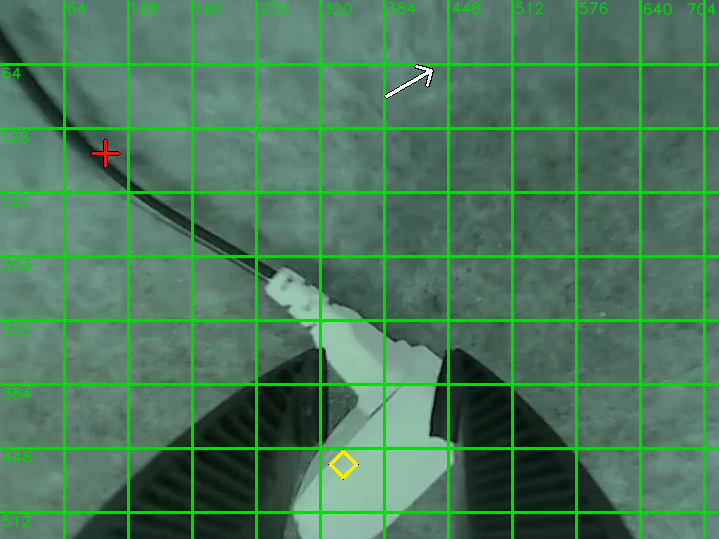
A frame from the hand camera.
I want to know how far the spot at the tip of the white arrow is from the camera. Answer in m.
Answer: 0.137
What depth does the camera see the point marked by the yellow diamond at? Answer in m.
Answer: 0.141
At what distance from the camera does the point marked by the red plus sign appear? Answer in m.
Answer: 0.142
